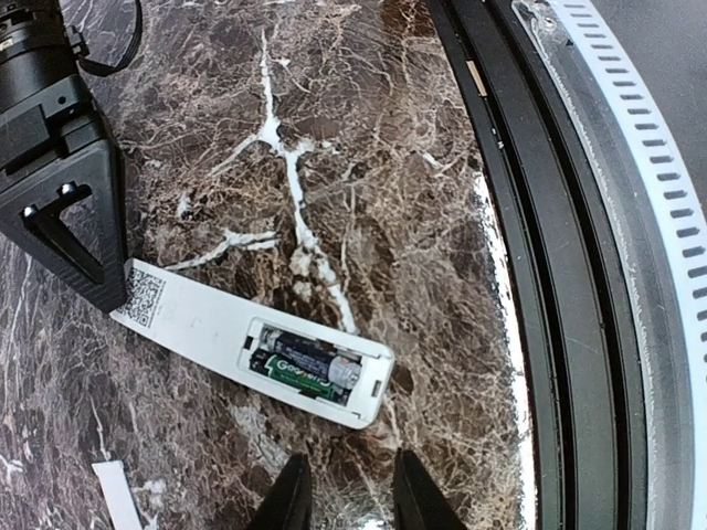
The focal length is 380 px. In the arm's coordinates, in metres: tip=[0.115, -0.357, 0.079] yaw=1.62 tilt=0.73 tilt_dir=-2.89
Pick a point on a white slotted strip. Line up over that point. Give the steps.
White slotted strip: at (578, 24)
Going straight down, the gripper lands at: (380, 432)
Gap right in the picture ≈ 0.152 m
Gap up in the picture ≈ 0.233 m
Picture right, in the arm's axes = (cos(yaw), sin(yaw)) = (cos(1.62), sin(1.62)) = (-0.049, 0.999)
Picture up, in the arm's axes = (-sin(yaw), cos(yaw)) = (-0.999, -0.049)
Move = gap right * picture right + gap up * picture up = 0.152 * (-0.049, 0.999) + 0.233 * (-0.999, -0.049) = (-0.240, 0.140) m
Goal = tip + move = (0.115, -0.357) + (-0.240, 0.140) = (-0.125, -0.217) m
Length of the move = sqrt((-0.240)^2 + 0.140^2) = 0.278 m
Already lined up (within 0.02 m)? 0.278 >= 0.02, so no
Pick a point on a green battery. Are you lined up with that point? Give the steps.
Green battery: at (266, 363)
Going straight down, the gripper lands at: (380, 432)
Gap right in the picture ≈ -0.045 m
Gap up in the picture ≈ 0.030 m
Picture right, in the arm's axes = (cos(yaw), sin(yaw)) = (cos(1.62), sin(1.62)) = (-0.049, 0.999)
Picture up, in the arm's axes = (-sin(yaw), cos(yaw)) = (-0.999, -0.049)
Move = gap right * picture right + gap up * picture up = -0.045 * (-0.049, 0.999) + 0.030 * (-0.999, -0.049) = (-0.028, -0.046) m
Goal = tip + move = (0.115, -0.357) + (-0.028, -0.046) = (0.087, -0.403) m
Length of the move = sqrt((-0.028)^2 + (-0.046)^2) = 0.054 m
Lined up (within 0.02 m)? 0.054 >= 0.02, so no
